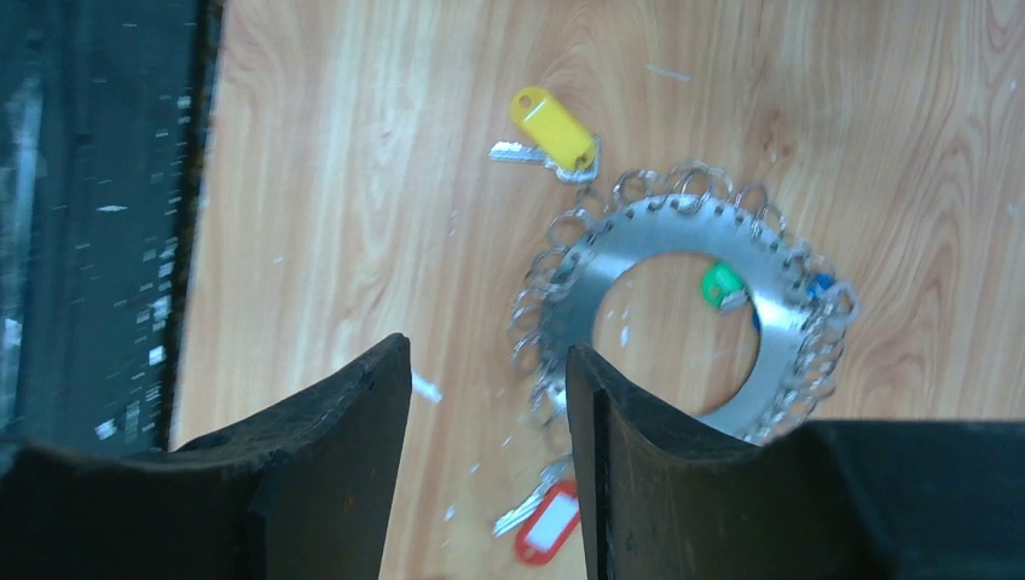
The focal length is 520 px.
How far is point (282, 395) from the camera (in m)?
0.251
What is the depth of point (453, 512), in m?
0.261
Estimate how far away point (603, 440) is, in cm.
8.4
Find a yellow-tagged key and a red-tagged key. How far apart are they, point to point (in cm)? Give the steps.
Yellow-tagged key: pixel (552, 127), depth ≈ 24.9 cm
Red-tagged key: pixel (546, 532), depth ≈ 26.3 cm
Difference in the image plane ≈ 20.1 cm
Depth difference = 26.3 - 24.9 = 1.4 cm
Straight-line distance = sqrt(difference in the image plane^2 + depth difference^2) = sqrt(20.1^2 + 1.4^2) = 20.1 cm
